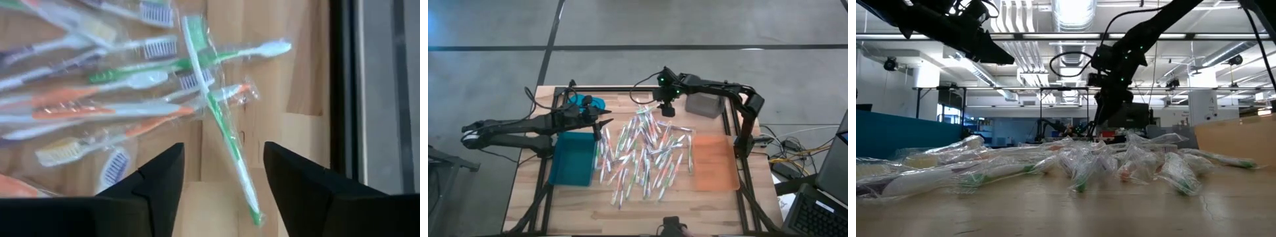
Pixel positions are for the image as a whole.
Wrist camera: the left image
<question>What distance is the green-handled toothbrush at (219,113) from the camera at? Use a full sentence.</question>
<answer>Along the camera's viewing axis, the green-handled toothbrush at (219,113) is 0.178 meters out.</answer>
